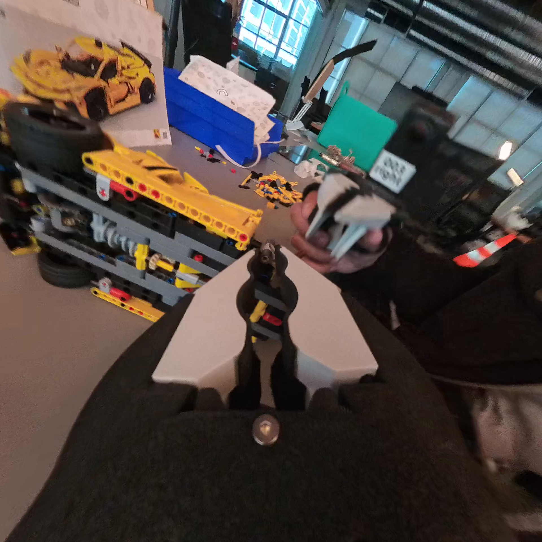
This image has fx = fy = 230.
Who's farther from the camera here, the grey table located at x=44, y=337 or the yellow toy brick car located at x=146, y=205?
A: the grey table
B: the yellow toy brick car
A: the grey table
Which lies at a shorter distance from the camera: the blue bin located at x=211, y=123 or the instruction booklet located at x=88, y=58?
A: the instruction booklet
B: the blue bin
A: the instruction booklet
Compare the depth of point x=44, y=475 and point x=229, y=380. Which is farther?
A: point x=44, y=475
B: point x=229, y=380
A: point x=44, y=475
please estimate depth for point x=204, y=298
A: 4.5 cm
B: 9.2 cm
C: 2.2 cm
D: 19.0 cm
B: 9.2 cm
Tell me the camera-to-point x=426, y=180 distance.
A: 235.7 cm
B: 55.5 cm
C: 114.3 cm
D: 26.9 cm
C: 114.3 cm
